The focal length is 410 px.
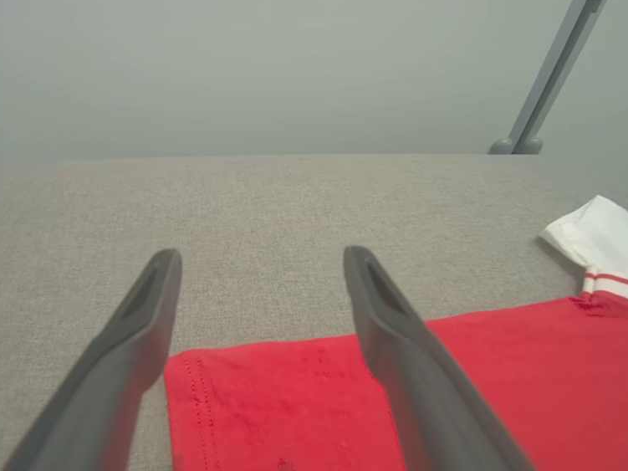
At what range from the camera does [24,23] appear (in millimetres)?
517

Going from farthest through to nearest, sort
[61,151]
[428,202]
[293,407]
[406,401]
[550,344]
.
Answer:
[61,151]
[428,202]
[550,344]
[293,407]
[406,401]

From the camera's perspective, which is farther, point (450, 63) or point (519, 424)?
point (450, 63)

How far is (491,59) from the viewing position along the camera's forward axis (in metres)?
0.72

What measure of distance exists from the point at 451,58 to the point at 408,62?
76mm

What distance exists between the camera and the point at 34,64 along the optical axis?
0.56m

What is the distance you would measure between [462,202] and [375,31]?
1.295 ft

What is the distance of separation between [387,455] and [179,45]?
60.0 centimetres

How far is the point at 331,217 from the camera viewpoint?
0.33 meters

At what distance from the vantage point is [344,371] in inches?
8.53

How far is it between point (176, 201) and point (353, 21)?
456 millimetres

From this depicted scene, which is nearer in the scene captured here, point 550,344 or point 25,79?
point 550,344

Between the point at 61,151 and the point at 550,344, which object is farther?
the point at 61,151

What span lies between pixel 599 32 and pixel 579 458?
782 mm

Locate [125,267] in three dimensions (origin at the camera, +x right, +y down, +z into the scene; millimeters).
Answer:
(-121, 21, 254)

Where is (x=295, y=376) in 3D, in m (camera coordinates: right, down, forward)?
(-0.010, 0.073, 0.211)

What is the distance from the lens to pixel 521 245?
1.083ft

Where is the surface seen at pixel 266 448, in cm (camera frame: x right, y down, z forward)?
(-2.1, 9.6, 18.3)

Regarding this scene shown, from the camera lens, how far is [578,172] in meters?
0.46

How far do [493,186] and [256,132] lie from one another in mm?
430

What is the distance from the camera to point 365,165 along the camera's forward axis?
42.2 cm

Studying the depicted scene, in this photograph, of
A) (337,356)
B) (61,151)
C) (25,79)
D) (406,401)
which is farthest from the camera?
(61,151)

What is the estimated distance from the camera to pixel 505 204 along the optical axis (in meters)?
0.38
